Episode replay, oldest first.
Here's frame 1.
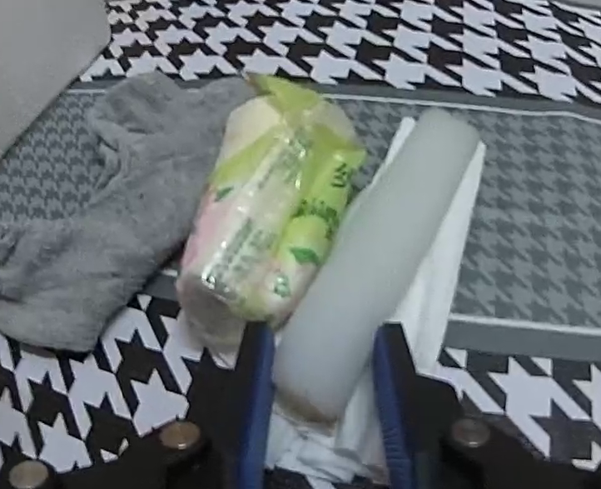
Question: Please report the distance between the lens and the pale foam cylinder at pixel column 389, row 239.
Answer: about 13.8 cm

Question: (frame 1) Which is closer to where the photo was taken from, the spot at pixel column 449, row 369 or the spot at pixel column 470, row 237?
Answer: the spot at pixel column 449, row 369

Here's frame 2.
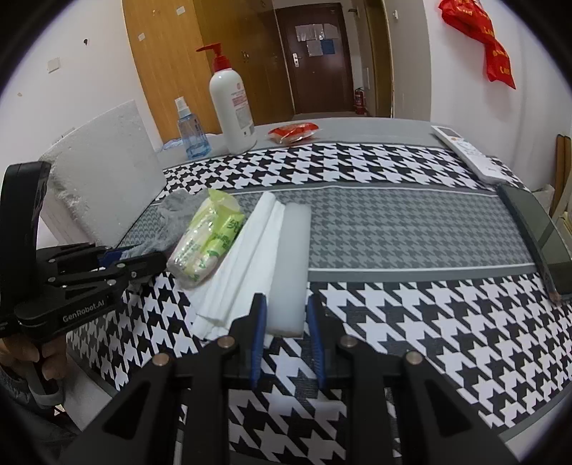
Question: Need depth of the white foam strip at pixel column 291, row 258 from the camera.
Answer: about 14.5 cm

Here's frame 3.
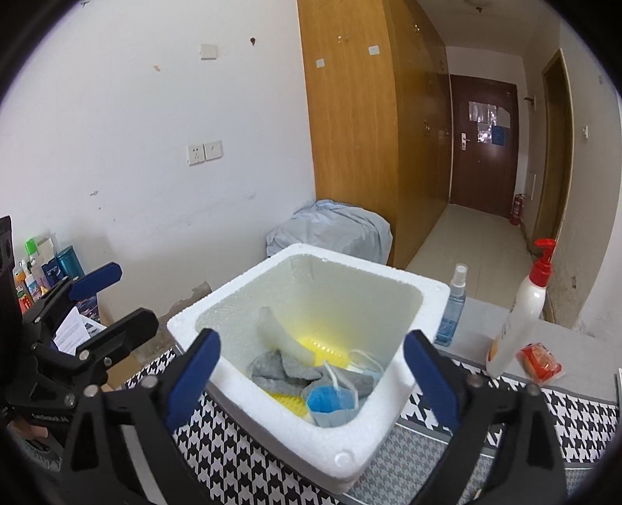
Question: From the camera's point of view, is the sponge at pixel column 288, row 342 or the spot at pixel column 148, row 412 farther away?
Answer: the sponge at pixel column 288, row 342

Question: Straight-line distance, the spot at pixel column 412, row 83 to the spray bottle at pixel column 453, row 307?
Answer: about 152.6 cm

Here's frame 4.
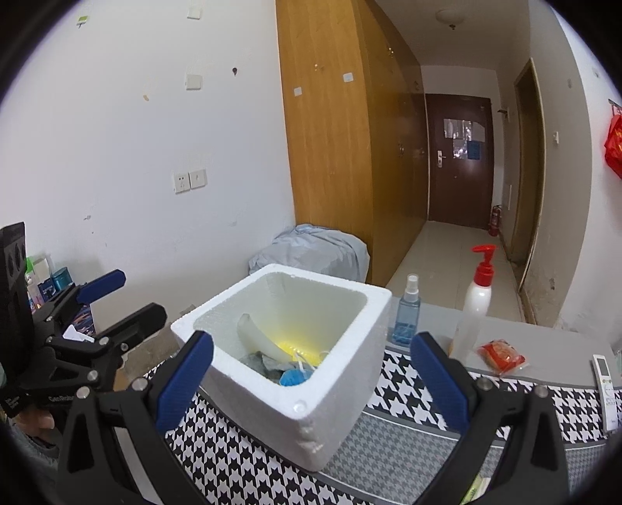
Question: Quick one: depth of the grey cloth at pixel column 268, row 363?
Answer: about 29.2 cm

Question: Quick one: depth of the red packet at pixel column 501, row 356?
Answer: about 27.1 cm

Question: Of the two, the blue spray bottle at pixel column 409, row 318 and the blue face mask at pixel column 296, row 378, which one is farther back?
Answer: the blue spray bottle

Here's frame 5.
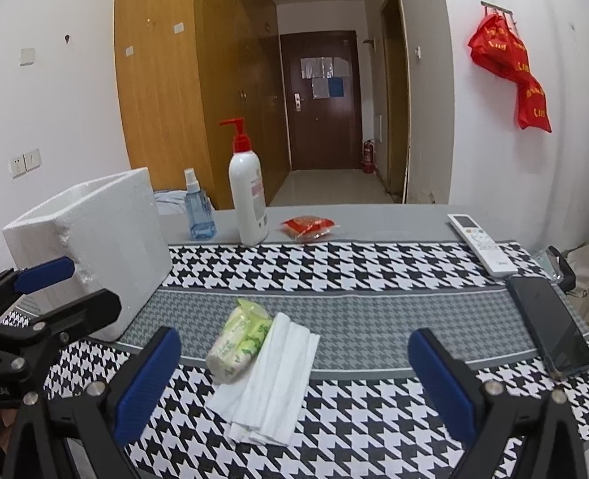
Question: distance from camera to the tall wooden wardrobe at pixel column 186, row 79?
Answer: about 121.7 cm

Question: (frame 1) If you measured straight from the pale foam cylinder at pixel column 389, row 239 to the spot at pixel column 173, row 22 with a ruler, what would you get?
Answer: about 24.1 cm

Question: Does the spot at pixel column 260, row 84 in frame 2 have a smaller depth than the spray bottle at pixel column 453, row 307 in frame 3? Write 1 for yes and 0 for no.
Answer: 0

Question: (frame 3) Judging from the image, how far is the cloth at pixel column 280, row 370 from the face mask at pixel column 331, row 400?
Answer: about 10.2 cm

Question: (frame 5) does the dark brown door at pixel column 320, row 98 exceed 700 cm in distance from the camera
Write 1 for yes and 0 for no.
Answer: 0

